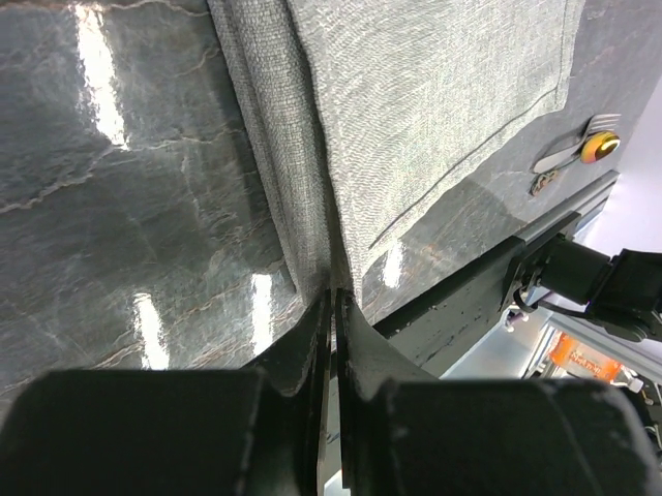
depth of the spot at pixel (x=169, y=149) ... 10.8 cm
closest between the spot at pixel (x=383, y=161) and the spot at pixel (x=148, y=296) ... the spot at pixel (x=148, y=296)
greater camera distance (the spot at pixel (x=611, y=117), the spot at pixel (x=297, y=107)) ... the spot at pixel (x=611, y=117)
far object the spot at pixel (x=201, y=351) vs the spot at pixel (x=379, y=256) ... the spot at pixel (x=379, y=256)
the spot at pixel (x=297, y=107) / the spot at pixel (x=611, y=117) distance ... 44.4 cm
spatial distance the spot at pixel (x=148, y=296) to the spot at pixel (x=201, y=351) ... 3.7 cm
